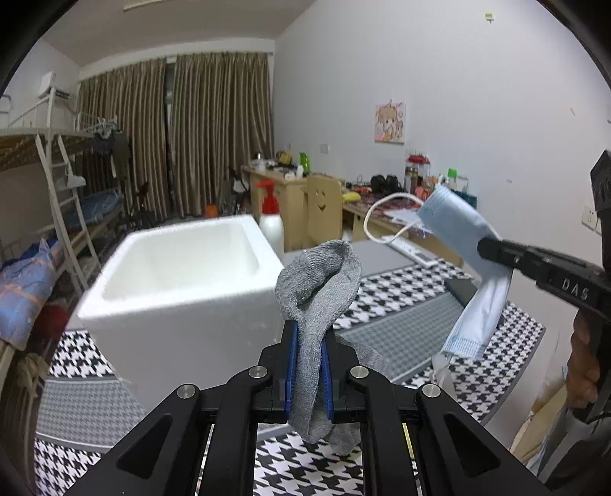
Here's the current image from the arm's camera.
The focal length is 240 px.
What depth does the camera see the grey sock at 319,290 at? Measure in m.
About 0.130 meters
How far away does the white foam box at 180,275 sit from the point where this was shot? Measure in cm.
About 27.8 centimeters
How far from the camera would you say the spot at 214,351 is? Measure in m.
About 0.161 meters
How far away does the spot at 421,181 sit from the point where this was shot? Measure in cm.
About 116.5 centimeters
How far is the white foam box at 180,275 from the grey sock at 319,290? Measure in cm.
About 22.8 centimeters
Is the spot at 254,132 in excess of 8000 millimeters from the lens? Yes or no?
No
